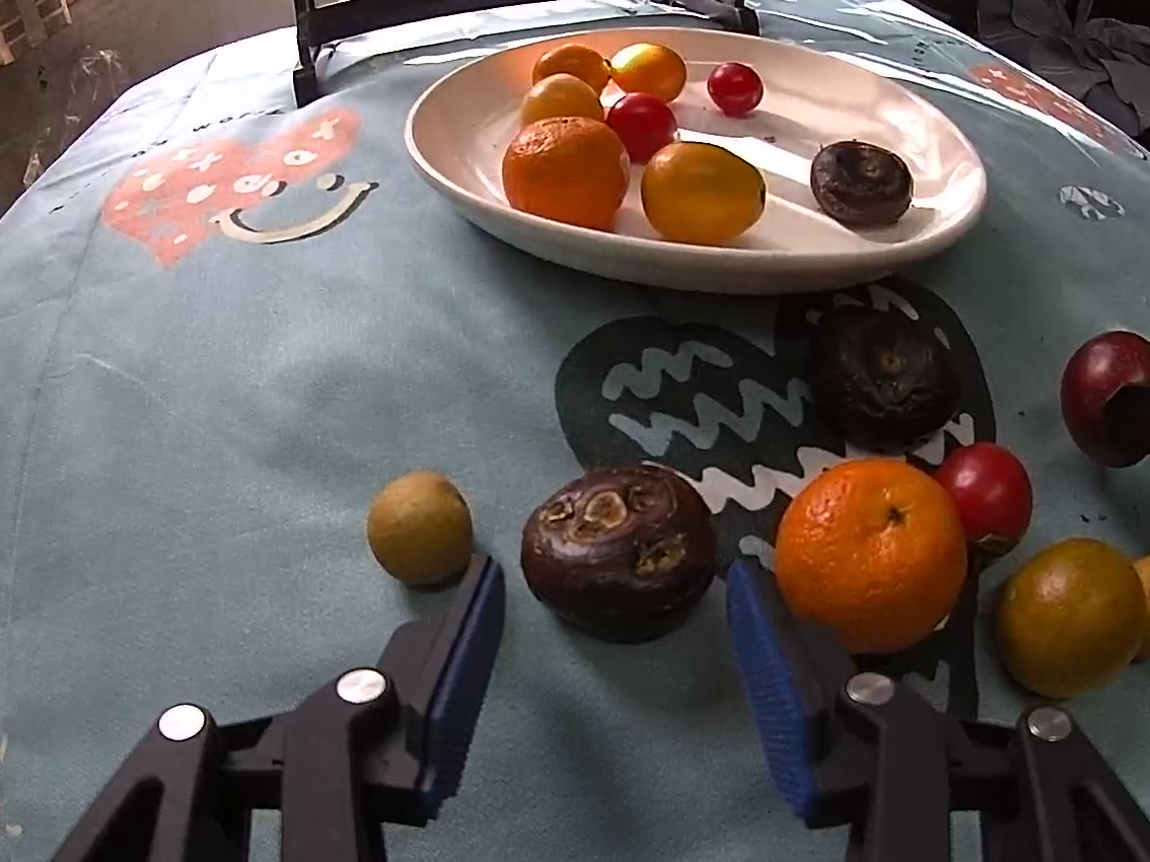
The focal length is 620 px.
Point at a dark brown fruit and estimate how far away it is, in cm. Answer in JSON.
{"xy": [616, 556], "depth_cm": 12.5}
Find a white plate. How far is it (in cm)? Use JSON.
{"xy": [818, 98], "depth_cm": 31.5}
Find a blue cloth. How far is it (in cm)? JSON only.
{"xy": [154, 419], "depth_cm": 16.8}
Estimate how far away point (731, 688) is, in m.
0.13
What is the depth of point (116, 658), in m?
0.12
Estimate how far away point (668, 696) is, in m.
0.12
